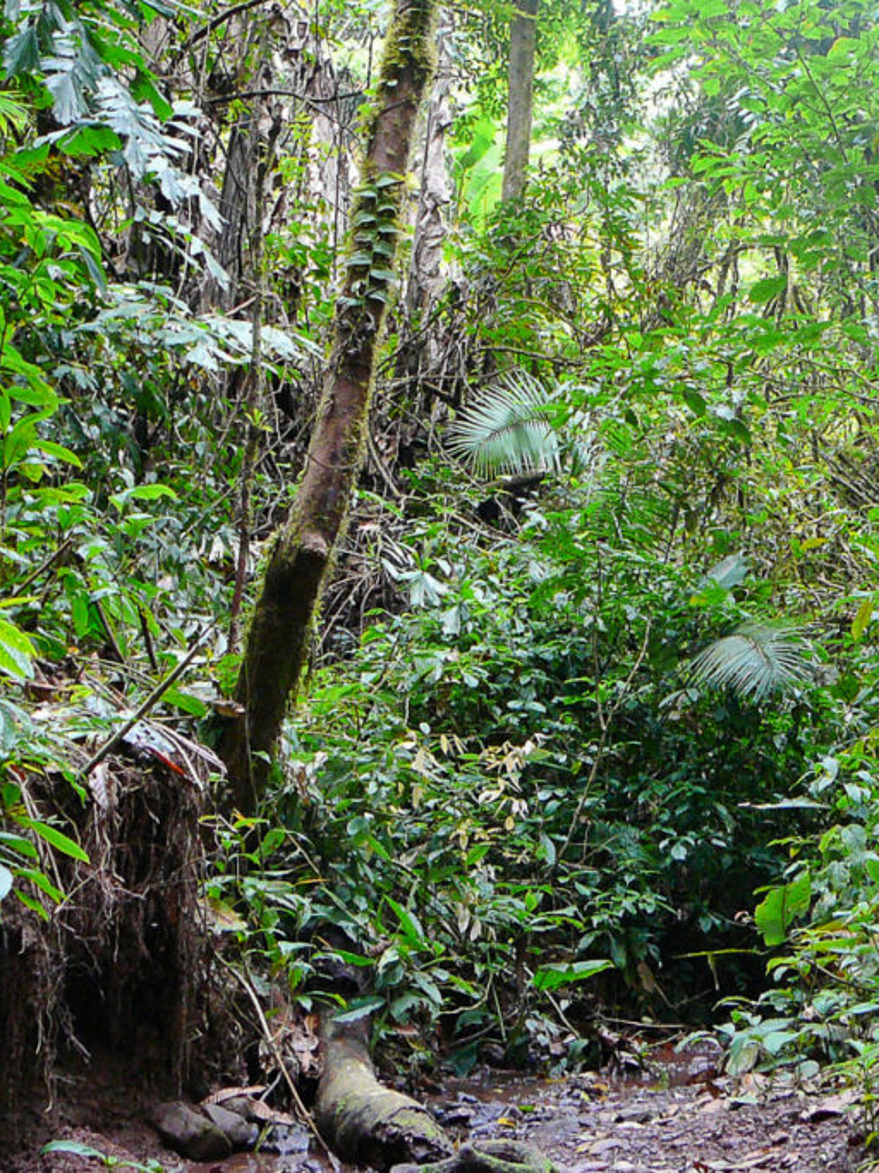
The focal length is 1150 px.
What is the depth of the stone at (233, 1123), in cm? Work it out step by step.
Edge pixels: (206, 1101), (246, 1150)
Actual span ≈ 18.7 cm
Span in pixels = √((246 − 206)² + (1150 − 1101)²) = 63 px
Depth = focal length × actual span ÷ span in pixels = 1150 × 18.7 ÷ 63 = 341.3 cm
